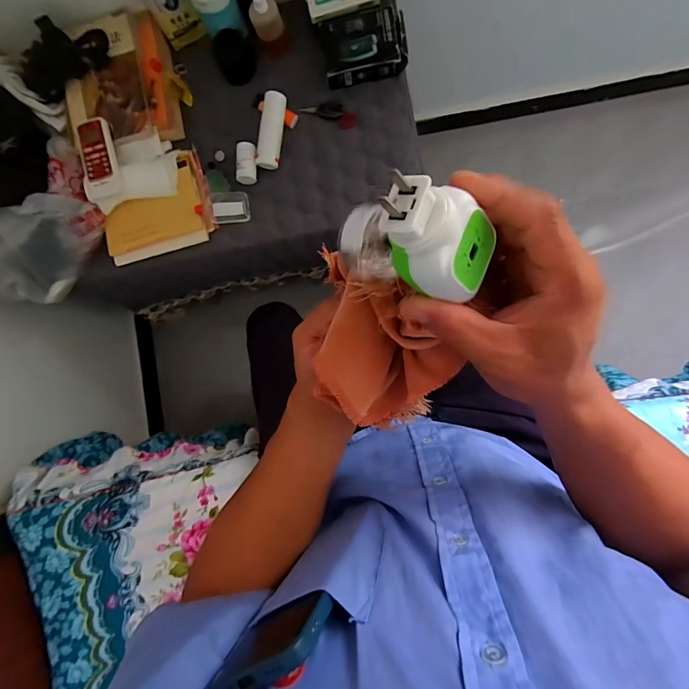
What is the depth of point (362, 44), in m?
0.59
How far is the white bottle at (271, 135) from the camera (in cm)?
63.1
